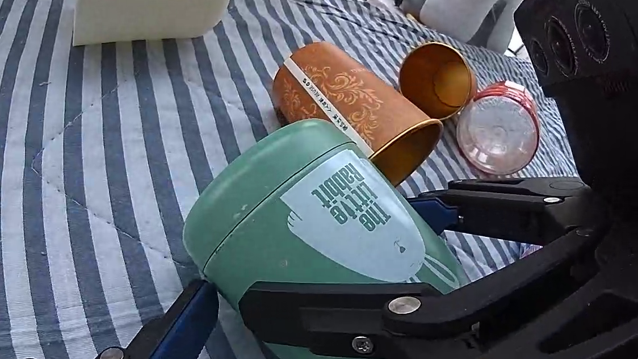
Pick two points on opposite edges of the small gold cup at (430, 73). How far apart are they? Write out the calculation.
True size ~ 7.4 cm
Edges: (409, 52), (463, 106)
Size in the image = sqrt((463 - 409)**2 + (106 - 52)**2) = 76 px
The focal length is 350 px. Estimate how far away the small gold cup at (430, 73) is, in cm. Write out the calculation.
Depth = focal length * true size / size in the image = 350 * 7.4 / 76 = 34.1 cm
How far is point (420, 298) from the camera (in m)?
0.076
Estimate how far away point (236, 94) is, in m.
0.208
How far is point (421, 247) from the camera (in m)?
0.110
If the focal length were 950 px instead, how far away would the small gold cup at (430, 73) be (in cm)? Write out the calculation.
Depth = focal length * true size / size in the image = 950 * 7.4 / 76 = 92.5 cm
